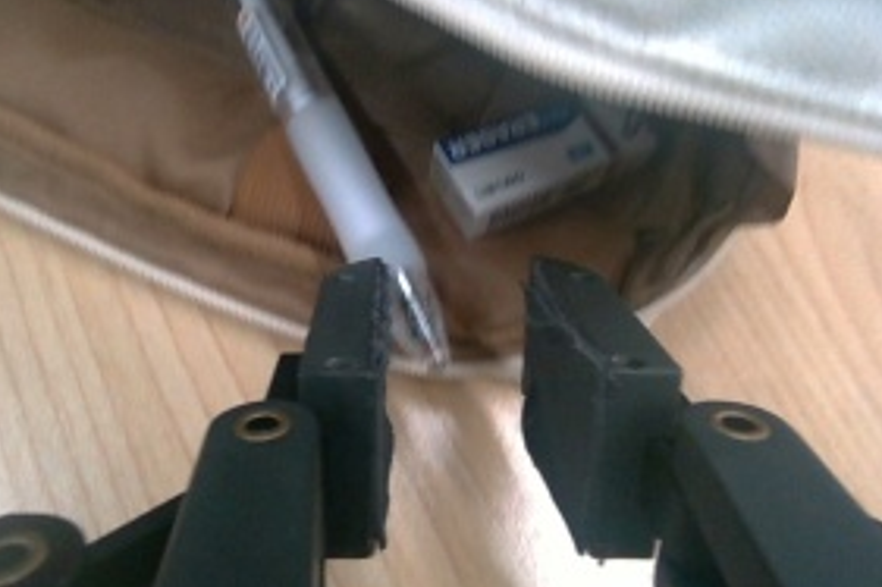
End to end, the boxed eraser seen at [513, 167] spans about 0.05 meters.
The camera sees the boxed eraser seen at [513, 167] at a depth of 0.13 meters.
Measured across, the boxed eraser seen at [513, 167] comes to 0.02 meters.
